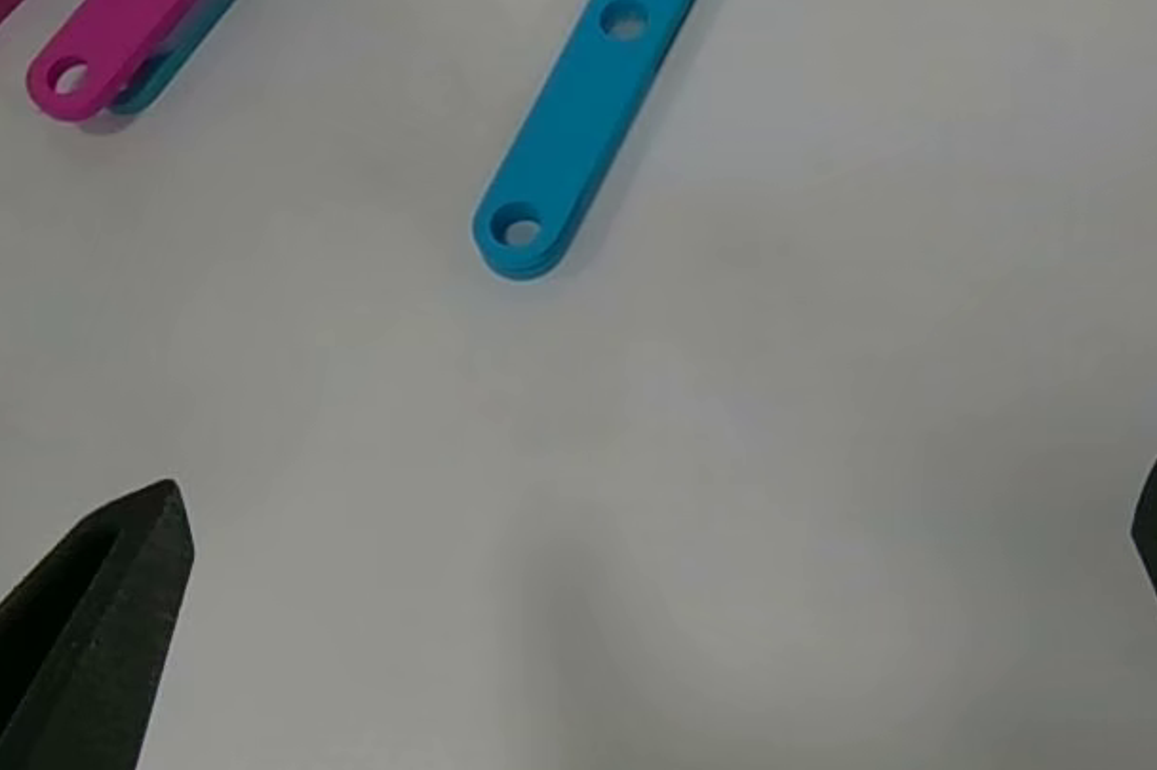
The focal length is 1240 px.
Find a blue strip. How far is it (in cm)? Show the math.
Pixel: (613, 52)
Opposite edges: (571, 35), (653, 79)
Apparent size = sqrt((653 - 571)^2 + (79 - 35)^2) = 93 px
True size: about 1.9 cm
Distance = focal length * true size / apparent size = 1240 * 1.9 / 93 = 25.3 cm
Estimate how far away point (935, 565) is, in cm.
21.5
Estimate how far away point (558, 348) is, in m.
0.238
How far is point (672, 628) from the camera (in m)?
0.219
